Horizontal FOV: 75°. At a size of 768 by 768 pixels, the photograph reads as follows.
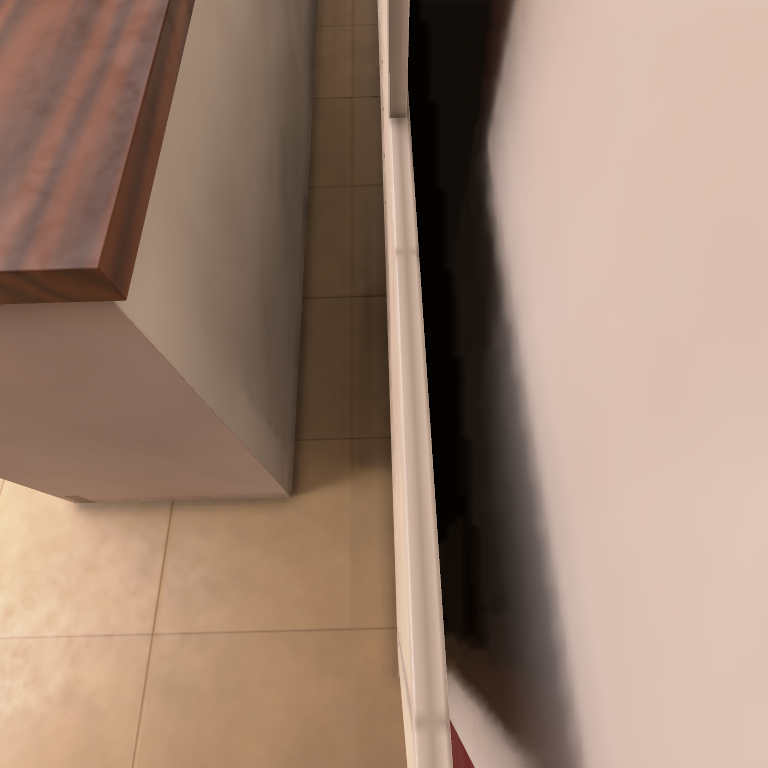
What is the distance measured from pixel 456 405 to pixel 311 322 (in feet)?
3.340

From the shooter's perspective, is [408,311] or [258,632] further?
[258,632]

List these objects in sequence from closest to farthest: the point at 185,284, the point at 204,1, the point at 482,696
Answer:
the point at 482,696 < the point at 185,284 < the point at 204,1

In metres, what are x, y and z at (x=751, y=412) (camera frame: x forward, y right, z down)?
(0.096, 0.071, 0.005)

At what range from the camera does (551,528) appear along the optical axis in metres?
0.218

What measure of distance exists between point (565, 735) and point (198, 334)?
59.6 cm

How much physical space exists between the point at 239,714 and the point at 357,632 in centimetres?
29.4

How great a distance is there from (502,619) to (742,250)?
287mm

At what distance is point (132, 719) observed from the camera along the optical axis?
1060 mm

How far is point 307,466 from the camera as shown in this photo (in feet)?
4.209

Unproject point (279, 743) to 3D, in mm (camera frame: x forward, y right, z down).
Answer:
(1037, -219, 752)

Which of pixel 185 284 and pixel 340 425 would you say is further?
pixel 340 425

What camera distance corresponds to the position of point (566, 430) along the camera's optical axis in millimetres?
196

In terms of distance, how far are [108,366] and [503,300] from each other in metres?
0.482

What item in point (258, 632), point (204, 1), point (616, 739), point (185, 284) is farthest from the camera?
point (258, 632)

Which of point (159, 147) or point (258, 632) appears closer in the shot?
point (159, 147)

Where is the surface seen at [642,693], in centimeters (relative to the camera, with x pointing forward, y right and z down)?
(14.1, 7.4, 8.8)

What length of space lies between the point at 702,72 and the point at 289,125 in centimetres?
145.8

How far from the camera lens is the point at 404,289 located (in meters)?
0.243

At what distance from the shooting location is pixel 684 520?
11.9cm

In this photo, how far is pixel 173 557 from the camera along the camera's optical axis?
47.08 inches

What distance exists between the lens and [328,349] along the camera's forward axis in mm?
1425

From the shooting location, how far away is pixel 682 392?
118mm
